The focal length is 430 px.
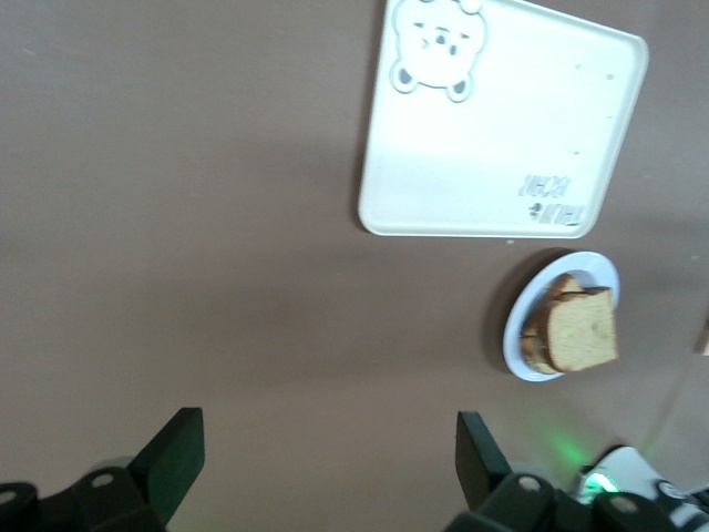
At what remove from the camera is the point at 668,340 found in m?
0.859

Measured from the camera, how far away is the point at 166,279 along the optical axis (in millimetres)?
432

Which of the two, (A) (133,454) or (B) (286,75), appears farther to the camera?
(A) (133,454)

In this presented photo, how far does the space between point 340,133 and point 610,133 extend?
1.310ft

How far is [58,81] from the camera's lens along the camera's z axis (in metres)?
0.343

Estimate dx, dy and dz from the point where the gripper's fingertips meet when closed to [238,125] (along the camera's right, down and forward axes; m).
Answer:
(-0.103, -0.200, 0.243)

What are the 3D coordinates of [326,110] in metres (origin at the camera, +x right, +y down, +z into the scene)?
(-0.032, -0.163, 0.434)

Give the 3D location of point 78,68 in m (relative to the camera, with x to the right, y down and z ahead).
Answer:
(-0.227, -0.164, 0.344)

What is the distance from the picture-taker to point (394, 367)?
595 millimetres

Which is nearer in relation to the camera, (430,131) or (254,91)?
(254,91)

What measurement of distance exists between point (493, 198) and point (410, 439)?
381 mm

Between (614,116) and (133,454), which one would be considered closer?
(133,454)

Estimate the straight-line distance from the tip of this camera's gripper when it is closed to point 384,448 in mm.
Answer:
527

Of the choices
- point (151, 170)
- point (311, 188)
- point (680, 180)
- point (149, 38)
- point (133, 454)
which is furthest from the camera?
point (680, 180)

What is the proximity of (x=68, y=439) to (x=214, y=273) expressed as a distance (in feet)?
0.774

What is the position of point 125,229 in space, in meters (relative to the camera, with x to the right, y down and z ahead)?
(-0.218, -0.038, 0.401)

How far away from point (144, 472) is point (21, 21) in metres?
0.374

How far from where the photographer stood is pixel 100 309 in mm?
418

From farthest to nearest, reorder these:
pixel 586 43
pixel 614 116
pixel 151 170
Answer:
1. pixel 614 116
2. pixel 586 43
3. pixel 151 170

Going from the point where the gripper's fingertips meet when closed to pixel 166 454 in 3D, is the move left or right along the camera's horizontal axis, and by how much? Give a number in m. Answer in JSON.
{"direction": "left", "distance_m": 0.045}

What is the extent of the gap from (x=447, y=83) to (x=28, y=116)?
15.56 inches

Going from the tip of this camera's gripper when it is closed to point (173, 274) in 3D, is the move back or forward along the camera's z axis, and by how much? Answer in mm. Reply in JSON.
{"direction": "forward", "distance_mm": 269}

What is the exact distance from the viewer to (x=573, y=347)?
2.001 feet

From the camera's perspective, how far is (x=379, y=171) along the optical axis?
0.478m

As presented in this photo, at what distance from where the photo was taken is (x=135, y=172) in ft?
1.271

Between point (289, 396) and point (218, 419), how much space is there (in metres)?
0.088

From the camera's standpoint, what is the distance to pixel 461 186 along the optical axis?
52.8cm
